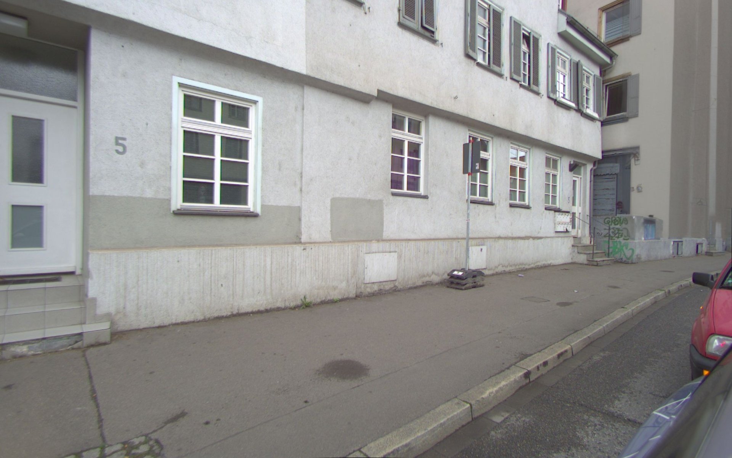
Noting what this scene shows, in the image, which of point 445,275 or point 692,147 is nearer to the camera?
point 445,275

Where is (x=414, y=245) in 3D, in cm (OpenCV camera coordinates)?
(107, 40, 758)

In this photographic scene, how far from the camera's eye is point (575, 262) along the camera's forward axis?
40.6 feet

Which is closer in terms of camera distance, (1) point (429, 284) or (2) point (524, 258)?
(1) point (429, 284)

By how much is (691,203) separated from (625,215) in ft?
13.9

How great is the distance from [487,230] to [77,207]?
324 inches

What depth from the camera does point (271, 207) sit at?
18.8 ft

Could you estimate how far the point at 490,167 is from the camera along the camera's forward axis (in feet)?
31.8

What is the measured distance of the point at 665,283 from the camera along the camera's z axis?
28.5ft

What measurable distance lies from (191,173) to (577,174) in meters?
12.8

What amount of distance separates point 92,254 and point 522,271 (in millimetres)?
9420

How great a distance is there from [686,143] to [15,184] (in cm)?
2010

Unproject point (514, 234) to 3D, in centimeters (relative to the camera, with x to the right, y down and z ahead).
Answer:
(419, 26, 1032)

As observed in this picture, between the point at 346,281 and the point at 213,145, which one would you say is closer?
the point at 213,145

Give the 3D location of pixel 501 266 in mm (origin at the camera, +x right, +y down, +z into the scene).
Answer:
(3586, 1045, 9701)

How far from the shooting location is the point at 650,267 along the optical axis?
37.7 ft

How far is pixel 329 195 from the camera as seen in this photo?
6379mm

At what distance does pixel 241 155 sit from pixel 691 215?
17893 mm

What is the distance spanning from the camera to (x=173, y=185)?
16.0ft

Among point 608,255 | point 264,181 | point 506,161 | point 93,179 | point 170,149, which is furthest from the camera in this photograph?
point 608,255

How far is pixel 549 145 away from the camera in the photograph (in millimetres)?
11489

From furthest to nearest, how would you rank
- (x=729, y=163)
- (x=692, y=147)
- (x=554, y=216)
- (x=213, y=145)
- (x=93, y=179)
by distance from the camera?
(x=729, y=163)
(x=692, y=147)
(x=554, y=216)
(x=213, y=145)
(x=93, y=179)

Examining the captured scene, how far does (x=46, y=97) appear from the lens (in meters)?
4.73
